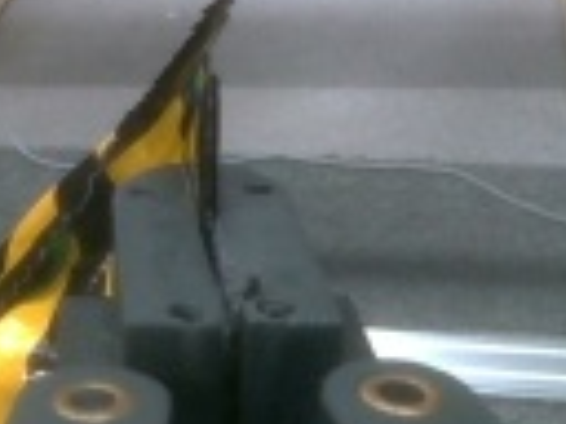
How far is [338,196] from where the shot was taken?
1500mm

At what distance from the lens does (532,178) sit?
1.518 m

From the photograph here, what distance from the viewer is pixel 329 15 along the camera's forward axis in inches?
75.35

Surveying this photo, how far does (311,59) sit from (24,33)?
0.584 meters

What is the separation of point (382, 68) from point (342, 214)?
1.304 feet

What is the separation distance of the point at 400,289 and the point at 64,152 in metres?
0.597

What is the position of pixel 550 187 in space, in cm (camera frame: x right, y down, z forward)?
(38.0, -3.7, 149.9)

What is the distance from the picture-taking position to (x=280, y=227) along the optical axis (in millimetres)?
99

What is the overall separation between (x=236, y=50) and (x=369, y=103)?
30.3 cm

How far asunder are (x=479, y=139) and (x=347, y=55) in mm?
331

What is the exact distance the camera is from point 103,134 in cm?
161.4

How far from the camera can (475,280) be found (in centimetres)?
136.4

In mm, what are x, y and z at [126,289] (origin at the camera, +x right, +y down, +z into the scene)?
(-14, 7, 85)

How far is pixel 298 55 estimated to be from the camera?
180.9cm

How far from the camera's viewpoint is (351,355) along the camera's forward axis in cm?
8.4

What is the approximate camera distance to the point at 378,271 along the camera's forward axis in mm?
1382

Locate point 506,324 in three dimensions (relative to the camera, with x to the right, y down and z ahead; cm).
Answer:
(27.7, 14.3, 130.8)
